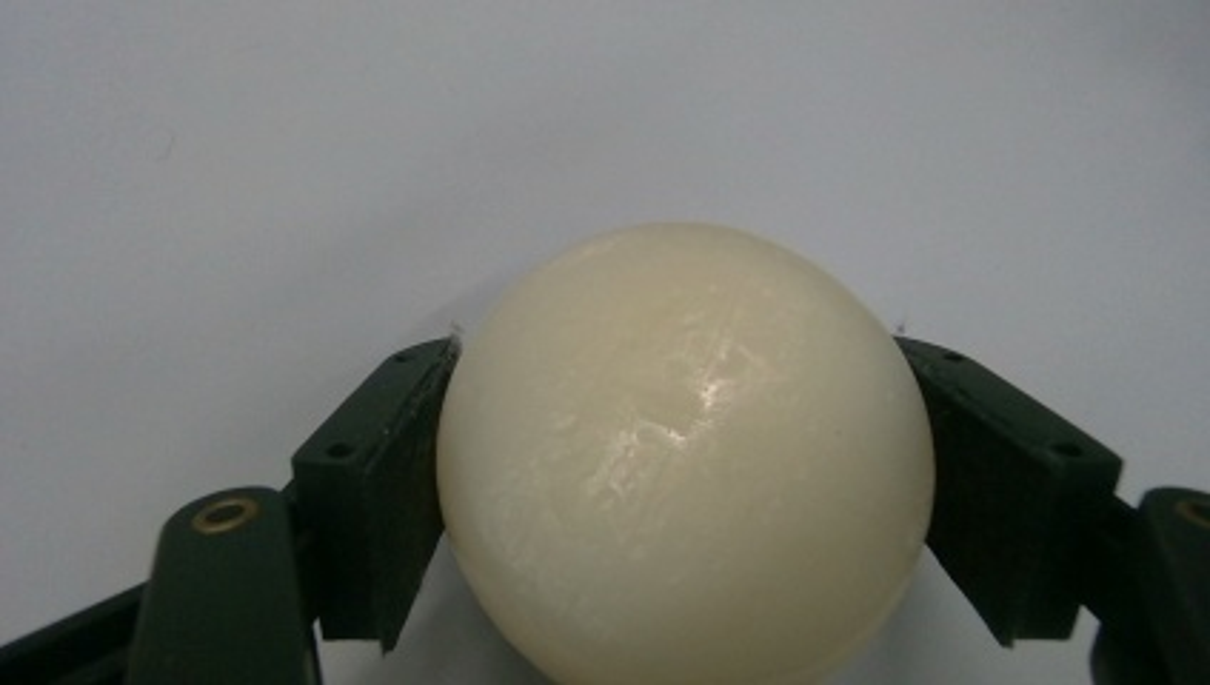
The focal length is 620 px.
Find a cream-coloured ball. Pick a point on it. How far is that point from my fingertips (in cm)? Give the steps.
Where the fingertips would meet: at (658, 383), depth ≈ 11.4 cm
Cream-coloured ball: at (686, 443), depth ≈ 6.6 cm
Forward = object depth - fingertip depth = 6.6 - 11.4 = -4.8 cm
Right of the fingertips ≈ -0.1 cm
Down from the fingertips ≈ 0.3 cm
Total distance = √(forward² + right² + down²) = √((-4.8)² + (-0.1)² + 0.3²) = 4.8 cm
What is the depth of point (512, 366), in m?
0.073
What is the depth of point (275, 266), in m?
0.128
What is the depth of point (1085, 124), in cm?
14.8
